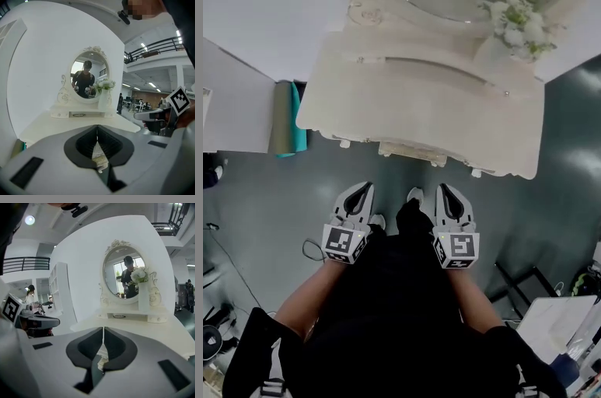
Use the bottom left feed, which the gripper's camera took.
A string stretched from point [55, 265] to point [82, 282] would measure 853 millimetres.
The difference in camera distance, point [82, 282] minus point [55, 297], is -661 millimetres.
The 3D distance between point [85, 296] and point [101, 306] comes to 319 millimetres.
